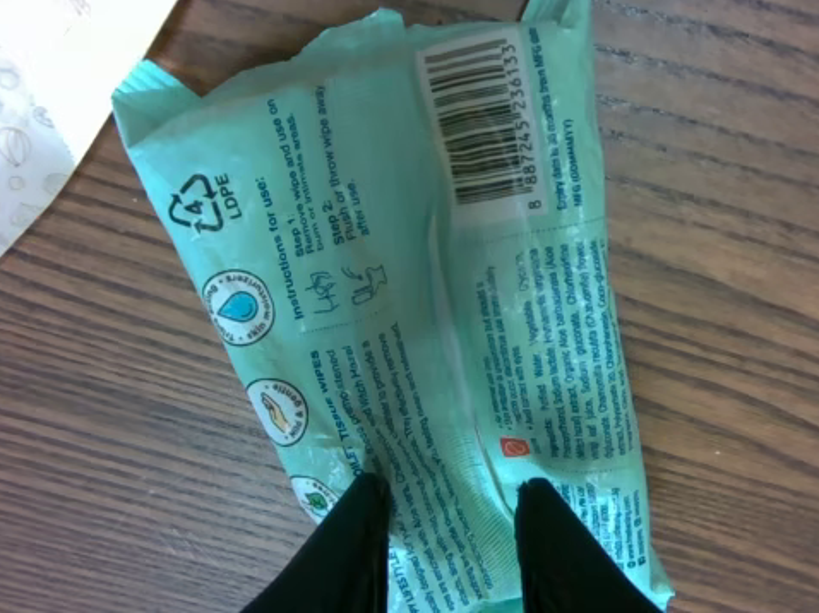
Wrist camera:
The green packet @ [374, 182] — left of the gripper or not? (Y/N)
Y
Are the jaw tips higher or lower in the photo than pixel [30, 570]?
The jaw tips are higher in the photo.
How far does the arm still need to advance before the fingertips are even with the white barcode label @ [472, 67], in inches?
Approximately 0.8 in.
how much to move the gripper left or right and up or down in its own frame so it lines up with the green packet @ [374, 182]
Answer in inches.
Move 0.6 in left and 2.1 in up.
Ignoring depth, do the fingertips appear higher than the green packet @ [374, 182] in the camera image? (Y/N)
N.
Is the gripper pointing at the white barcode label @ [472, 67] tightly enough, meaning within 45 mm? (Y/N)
N
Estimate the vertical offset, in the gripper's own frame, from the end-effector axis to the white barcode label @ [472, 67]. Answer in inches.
Go 2.7 in up.
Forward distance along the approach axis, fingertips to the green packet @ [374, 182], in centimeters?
About 1.2 cm along the axis.
